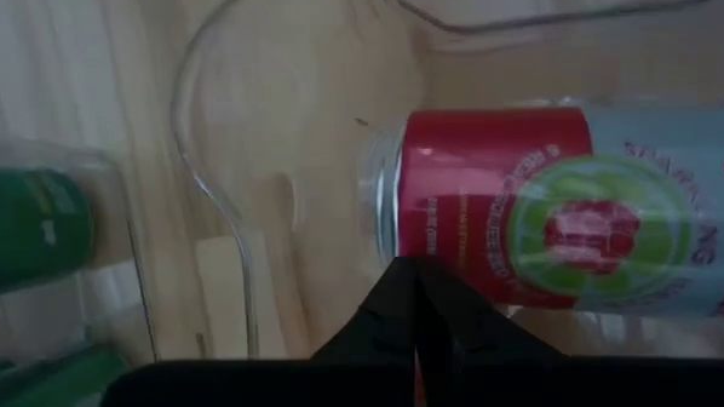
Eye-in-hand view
Point (676, 199) is it farther from camera than point (627, 4)? (yes/no)
No

Quick one: depth of point (662, 225)? (Unit: centimetres) Reply in plain English.
In camera coordinates, point (662, 225) has a depth of 9.1 cm.

Checking: how far is the silver-white can @ (562, 210) from my camera right now? (Unit: centimetres) Reply in plain English.
The silver-white can @ (562, 210) lies at roughly 9.6 cm from the camera.

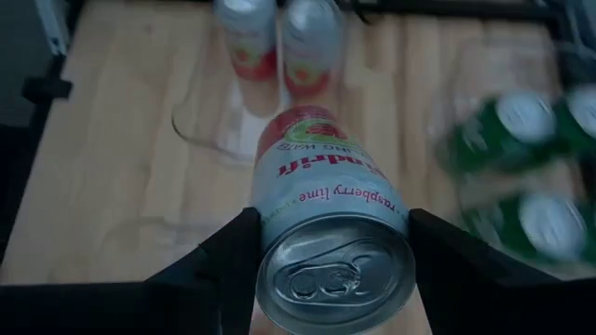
Point (541, 42) is it farther from camera than point (294, 234)? (yes/no)
Yes

Quick one: depth of the silver-white soda can @ (325, 194)? (Unit: centimetres) Reply in plain English.
In camera coordinates, the silver-white soda can @ (325, 194) has a depth of 9.4 cm.

Checking: how far is point (577, 161) from my camera right now? (Unit: centimetres) Reply in plain English.
Point (577, 161) lies at roughly 41.3 cm from the camera.

